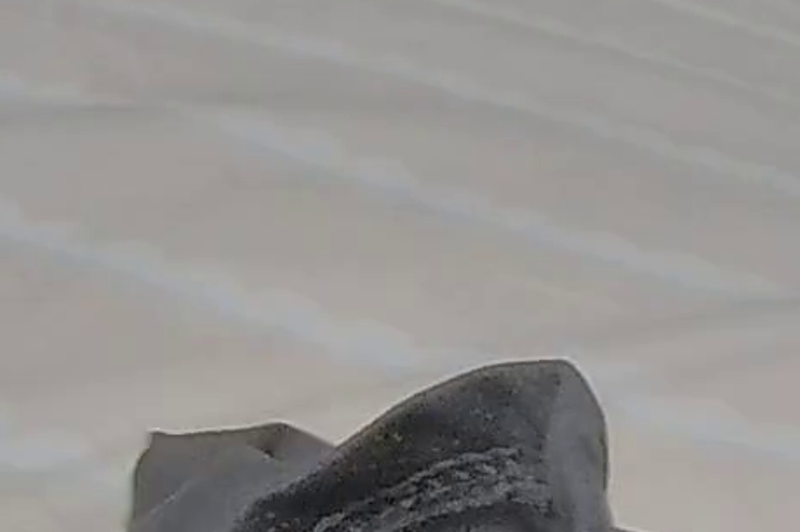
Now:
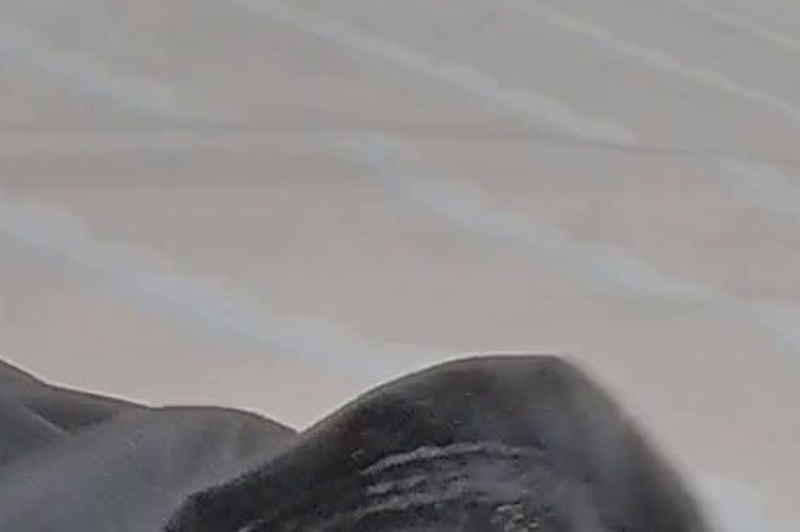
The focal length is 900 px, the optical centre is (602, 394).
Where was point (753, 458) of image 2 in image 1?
out of view
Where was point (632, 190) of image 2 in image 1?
out of view
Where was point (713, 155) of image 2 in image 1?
out of view
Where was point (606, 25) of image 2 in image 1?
out of view
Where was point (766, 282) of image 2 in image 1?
out of view
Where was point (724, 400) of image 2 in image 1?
out of view
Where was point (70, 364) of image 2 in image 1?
out of view
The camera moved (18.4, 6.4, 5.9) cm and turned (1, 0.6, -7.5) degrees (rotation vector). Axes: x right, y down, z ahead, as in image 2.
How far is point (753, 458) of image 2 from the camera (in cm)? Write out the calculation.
Match in image 1: out of view, so can't triangulate
Estimated depth ≈ 24.5 cm
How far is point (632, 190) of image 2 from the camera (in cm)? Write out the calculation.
Match in image 1: out of view, so can't triangulate
Estimated depth ≈ 30.6 cm
